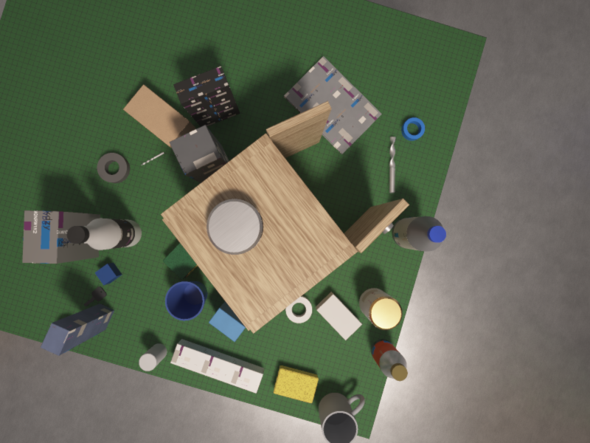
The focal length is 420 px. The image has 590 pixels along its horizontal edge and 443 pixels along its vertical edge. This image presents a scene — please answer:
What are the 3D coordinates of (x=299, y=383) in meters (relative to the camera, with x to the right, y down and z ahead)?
(0.010, 0.349, 0.907)

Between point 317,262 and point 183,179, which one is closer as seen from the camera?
point 317,262

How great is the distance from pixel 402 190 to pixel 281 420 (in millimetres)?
1040

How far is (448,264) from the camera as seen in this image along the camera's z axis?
5.137 feet

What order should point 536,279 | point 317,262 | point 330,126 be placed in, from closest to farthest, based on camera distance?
point 317,262
point 330,126
point 536,279

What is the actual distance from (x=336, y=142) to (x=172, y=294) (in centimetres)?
47.9

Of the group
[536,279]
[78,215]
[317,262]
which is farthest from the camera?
[536,279]

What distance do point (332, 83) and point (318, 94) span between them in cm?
4.0

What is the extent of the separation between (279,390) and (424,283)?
84.5 centimetres

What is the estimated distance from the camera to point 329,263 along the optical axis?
672 mm

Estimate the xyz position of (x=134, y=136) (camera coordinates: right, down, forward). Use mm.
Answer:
(-358, -190, 939)

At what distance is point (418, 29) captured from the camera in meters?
0.955

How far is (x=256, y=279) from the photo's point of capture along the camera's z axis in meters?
0.670

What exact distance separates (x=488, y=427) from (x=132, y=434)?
131.1 cm

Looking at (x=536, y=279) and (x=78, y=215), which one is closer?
(x=78, y=215)

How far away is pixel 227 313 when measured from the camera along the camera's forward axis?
2.794 feet

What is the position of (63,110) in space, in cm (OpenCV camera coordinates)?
(-51.7, -24.7, 93.7)

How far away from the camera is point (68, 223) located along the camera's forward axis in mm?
801

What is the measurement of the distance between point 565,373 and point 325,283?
120.6 centimetres

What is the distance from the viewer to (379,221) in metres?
0.686

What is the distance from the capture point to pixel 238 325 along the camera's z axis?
0.848 metres

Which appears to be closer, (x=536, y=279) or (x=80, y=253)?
(x=80, y=253)

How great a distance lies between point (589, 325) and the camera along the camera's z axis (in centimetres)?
157.2
